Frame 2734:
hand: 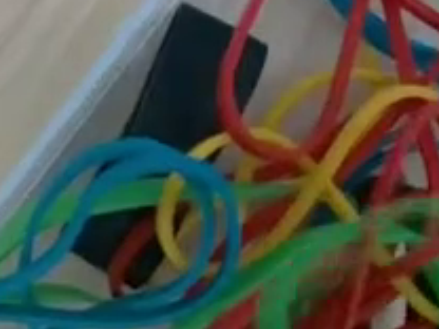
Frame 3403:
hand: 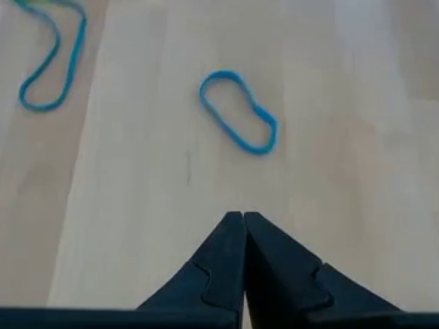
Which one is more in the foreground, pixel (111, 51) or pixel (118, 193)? pixel (118, 193)
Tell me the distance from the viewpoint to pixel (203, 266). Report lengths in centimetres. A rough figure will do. 7 centimetres
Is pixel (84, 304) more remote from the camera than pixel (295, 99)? no
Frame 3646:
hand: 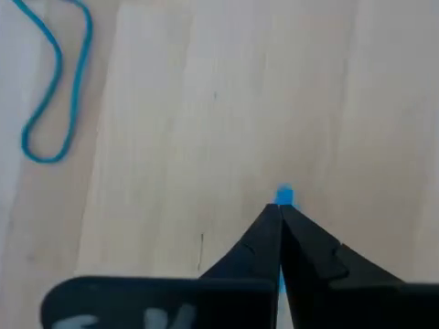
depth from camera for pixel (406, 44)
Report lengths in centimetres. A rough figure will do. 15 centimetres
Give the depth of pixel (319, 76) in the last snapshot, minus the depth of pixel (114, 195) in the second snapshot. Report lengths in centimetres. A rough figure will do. -9 centimetres
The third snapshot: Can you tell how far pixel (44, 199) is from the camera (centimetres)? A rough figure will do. 18 centimetres
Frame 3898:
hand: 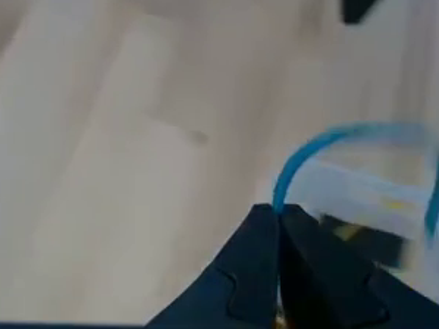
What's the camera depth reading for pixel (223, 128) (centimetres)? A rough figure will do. 37 centimetres
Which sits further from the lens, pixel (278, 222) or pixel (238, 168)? pixel (238, 168)
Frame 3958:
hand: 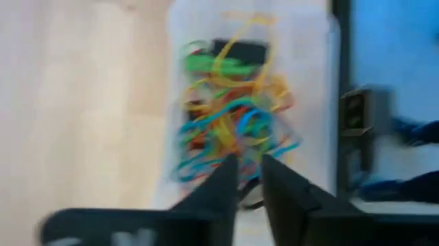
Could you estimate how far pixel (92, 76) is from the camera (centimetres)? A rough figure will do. 24 centimetres
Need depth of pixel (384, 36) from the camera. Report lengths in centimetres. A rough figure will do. 27 centimetres
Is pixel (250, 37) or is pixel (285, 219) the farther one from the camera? pixel (250, 37)
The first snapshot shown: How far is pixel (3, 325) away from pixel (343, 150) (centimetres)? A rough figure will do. 8 centimetres
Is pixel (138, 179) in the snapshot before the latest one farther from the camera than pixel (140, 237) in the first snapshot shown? yes
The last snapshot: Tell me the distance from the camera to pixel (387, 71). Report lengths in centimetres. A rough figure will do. 27 centimetres
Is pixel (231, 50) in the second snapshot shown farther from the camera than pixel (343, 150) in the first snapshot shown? yes
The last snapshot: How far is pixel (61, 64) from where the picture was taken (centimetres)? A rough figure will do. 24 centimetres
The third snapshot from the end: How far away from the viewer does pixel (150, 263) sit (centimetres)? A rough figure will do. 17 centimetres
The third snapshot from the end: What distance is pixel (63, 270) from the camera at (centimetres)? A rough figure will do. 18 centimetres
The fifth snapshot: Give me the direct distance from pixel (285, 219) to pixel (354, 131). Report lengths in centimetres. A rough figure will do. 19 centimetres
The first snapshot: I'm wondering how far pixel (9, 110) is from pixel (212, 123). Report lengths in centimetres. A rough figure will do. 4 centimetres
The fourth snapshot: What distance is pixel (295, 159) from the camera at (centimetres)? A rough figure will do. 36 centimetres
